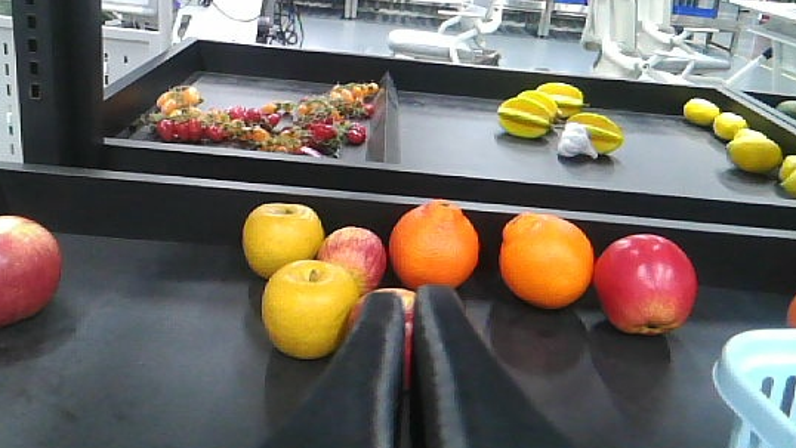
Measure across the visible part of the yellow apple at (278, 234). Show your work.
True size ≈ 7.6 cm
Edge pixels: (244, 250), (317, 217)
Size in the image = sqrt((317 - 244)^2 + (250 - 217)^2) = 80 px
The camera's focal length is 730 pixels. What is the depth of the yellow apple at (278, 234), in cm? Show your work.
Depth = focal length * true size / size in the image = 730 * 7.6 / 80 = 69.3 cm
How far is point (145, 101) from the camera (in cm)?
118.6
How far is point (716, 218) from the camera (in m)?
0.897
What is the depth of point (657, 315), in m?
0.661
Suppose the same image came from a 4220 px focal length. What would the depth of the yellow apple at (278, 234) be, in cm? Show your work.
Depth = focal length * true size / size in the image = 4220 * 7.6 / 80 = 400.9 cm
